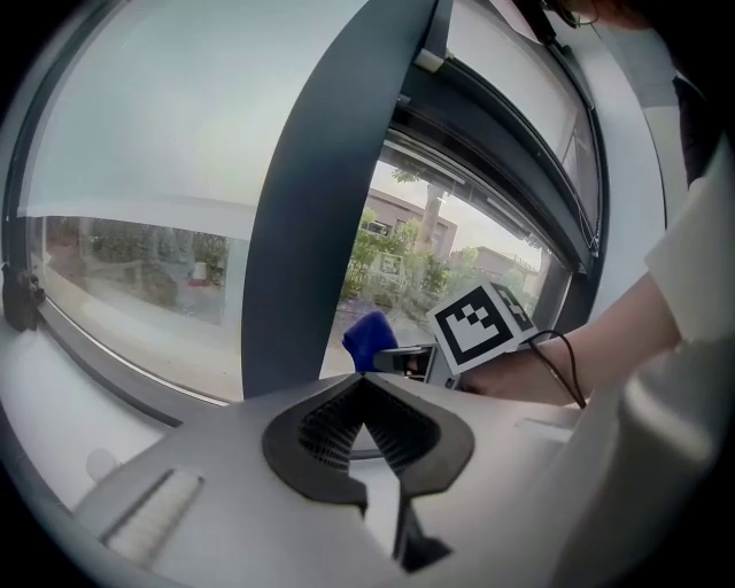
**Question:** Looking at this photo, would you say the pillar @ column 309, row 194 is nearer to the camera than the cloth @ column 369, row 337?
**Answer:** yes

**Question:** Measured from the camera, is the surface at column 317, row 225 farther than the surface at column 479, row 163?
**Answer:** no

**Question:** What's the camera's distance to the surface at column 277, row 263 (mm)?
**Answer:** 123 millimeters

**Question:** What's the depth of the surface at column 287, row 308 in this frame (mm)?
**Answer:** 136 millimeters

